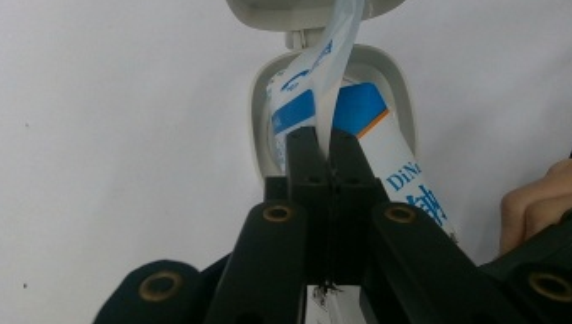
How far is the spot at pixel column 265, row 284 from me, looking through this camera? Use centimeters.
About 6.0 cm
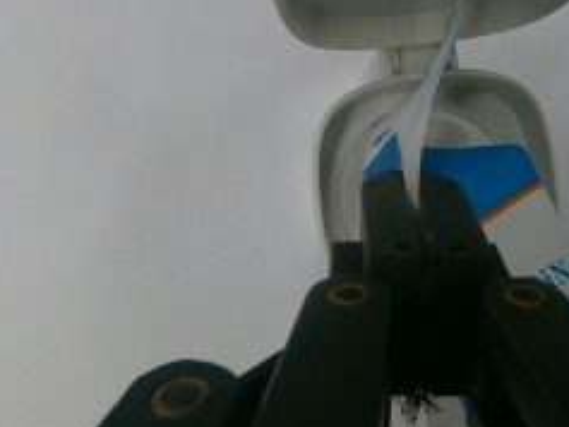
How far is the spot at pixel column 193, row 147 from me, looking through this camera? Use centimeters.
About 26.6 cm
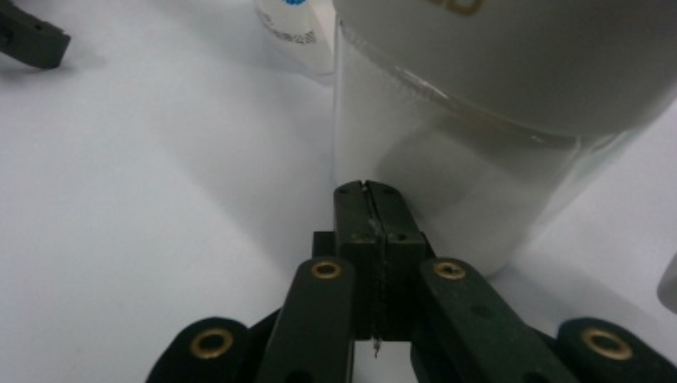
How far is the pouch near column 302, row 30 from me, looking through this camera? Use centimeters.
About 15.9 cm
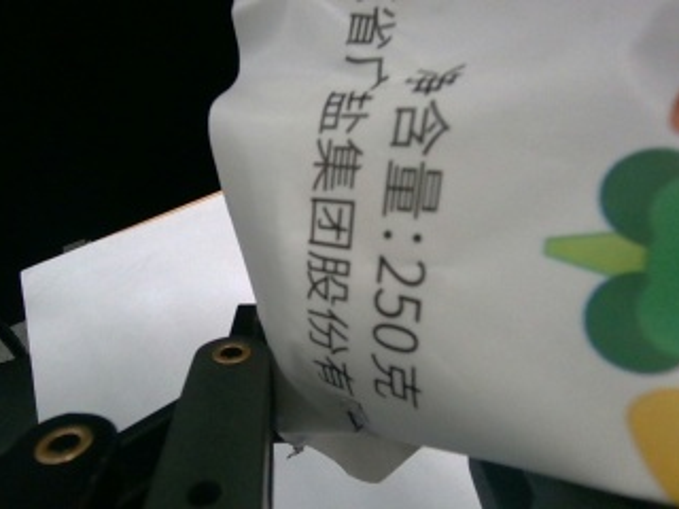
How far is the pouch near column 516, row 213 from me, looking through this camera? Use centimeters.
About 5.7 cm
